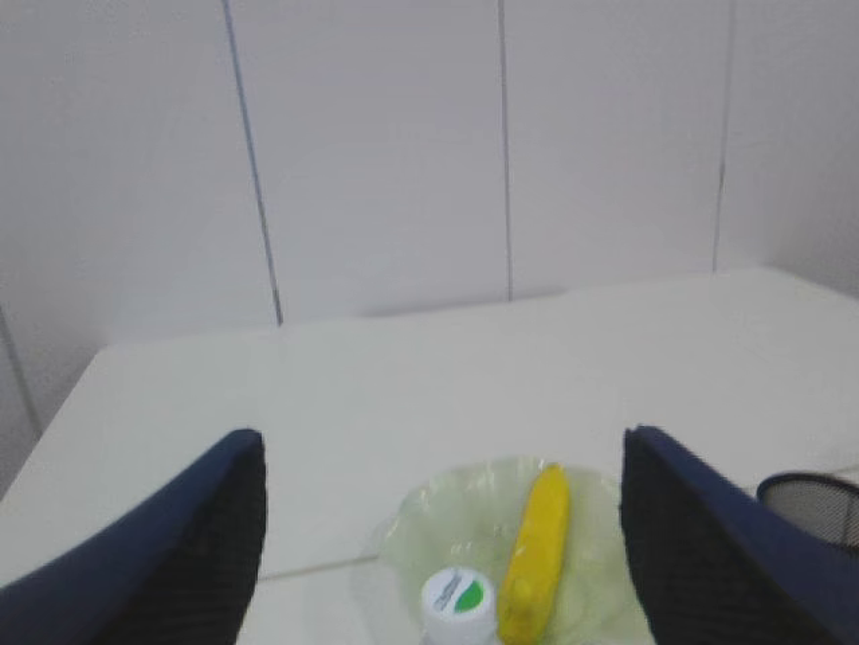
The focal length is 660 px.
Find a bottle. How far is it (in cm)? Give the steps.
Pixel: (458, 598)
Opposite edges: (422, 606), (494, 606)
Size in the image = 494 - 422 = 72 px
Real size ~ 3.1 cm
Depth = focal length * real size / size in the image = 660 * 3.1 / 72 = 28.4 cm
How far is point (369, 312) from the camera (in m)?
1.09
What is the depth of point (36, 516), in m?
0.63
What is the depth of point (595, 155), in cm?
108.6
